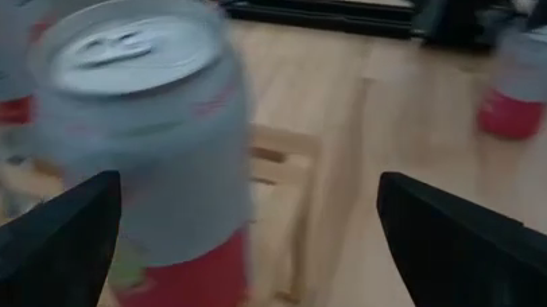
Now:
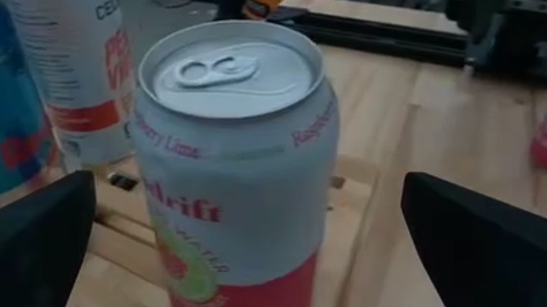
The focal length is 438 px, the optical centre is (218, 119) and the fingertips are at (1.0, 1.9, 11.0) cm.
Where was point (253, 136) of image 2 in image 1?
[150, 110]
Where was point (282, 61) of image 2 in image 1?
[184, 33]
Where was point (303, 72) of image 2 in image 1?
[205, 43]
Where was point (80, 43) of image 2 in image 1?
[0, 32]
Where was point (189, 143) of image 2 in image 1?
[87, 122]
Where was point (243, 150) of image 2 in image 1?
[141, 125]
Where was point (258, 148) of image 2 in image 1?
[156, 123]
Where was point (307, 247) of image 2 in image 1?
[230, 222]
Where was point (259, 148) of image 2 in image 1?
[157, 123]
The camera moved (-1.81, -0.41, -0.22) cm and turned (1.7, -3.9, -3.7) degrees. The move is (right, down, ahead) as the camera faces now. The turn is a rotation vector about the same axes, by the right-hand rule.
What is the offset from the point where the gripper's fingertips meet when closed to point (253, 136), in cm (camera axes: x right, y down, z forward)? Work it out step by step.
Same point in image 1: (150, 110)
Lens distortion: small
Without the rotation = (150, 110) rotated by (-1.7, 3.9, 3.7) degrees = (181, 120)
Parallax in x = 181 - 253 = -72 px
Pixels from centre = 181 - 218 = -37 px
Depth = (focal length * move right - pixels from centre * move ahead) / parallax = (438 * (-1.81) - (-37) * (-0.22)) / (-72) = (-792.78 - 8.14) / (-72) = -800.92 / (-72) = 11.1 cm
Right of the camera = (x - centre x) * depth / focal length = (253 - 218) * 11.1 / 438 = 0.9 cm
Down from the camera = (y - centre y) * depth / focal length = (136 - 119) * 11.1 / 438 = 0.4 cm
From the fingertips = (right, down, depth) - fingertips = (0.9, 0.4, 11.1) - (1.0, 1.9, 11.0) = (-0.1, -1.5, 0.1) cm
Is that point where the fingertips would close? maybe
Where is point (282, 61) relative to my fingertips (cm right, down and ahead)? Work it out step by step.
Same point in image 1: (184, 33)
Lens distortion: small
Without the rotation = (184, 33) rotated by (-1.7, 3.9, 3.7) degrees = (219, 46)
Parallax in x = 219 - 282 = -63 px
Pixels from centre = 219 - 218 = 1 px
Depth = (focal length * move right - pixels from centre * move ahead) / parallax = (438 * (-1.81) - 1 * (-0.22)) / (-63) = (-792.78 - (-0.22)) / (-63) = -792.56 / (-63) = 12.6 cm
Right of the camera = (x - centre x) * depth / focal length = (282 - 218) * 12.6 / 438 = 1.8 cm
Down from the camera = (y - centre y) * depth / focal length = (61 - 119) * 12.6 / 438 = -1.7 cm
From the fingertips = (right, down, depth) - fingertips = (1.8, -1.7, 12.6) - (1.0, 1.9, 11.0) = (0.8, -3.6, 1.6) cm
Is that point where the fingertips would close? no
